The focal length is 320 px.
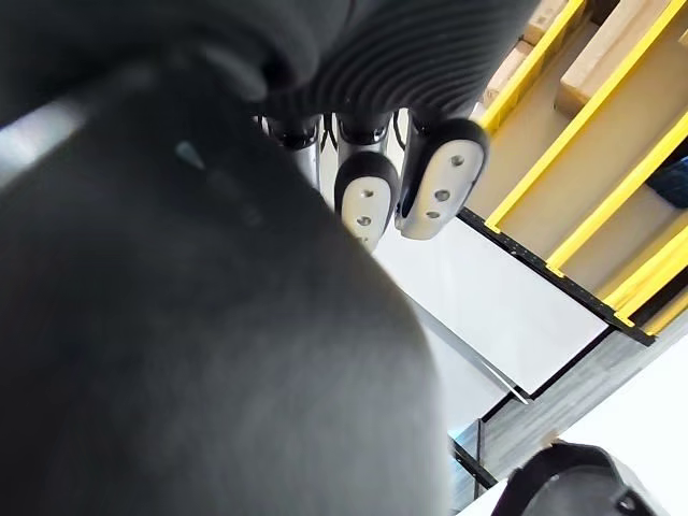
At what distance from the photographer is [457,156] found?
0.084 metres

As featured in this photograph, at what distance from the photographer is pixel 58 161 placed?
45mm

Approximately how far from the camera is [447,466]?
61 millimetres

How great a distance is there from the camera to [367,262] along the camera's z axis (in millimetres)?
63

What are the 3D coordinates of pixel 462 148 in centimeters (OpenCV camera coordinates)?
(3.2, -3.1, 8.2)

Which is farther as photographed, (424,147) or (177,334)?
(424,147)

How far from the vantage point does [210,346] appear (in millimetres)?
45

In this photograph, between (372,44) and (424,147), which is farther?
(424,147)

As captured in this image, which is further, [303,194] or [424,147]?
[424,147]

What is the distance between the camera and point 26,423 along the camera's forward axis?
3.7 centimetres

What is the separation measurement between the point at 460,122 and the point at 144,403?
0.277 feet

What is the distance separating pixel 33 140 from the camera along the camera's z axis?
4.4 centimetres

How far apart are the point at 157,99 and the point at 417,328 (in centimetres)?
5.8

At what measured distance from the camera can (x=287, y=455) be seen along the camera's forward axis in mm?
44

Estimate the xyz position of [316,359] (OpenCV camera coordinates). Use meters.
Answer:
(-0.003, 0.014, 0.051)

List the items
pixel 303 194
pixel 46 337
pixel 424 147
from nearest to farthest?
pixel 46 337 → pixel 303 194 → pixel 424 147

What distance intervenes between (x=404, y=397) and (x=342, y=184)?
0.063 m

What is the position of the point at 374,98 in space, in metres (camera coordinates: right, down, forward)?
(0.008, -0.035, 0.066)

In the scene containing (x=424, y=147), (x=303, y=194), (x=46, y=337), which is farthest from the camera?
(x=424, y=147)

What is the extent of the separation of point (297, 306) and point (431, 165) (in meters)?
0.058

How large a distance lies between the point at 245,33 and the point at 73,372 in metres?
0.050

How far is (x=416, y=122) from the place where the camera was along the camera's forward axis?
81mm
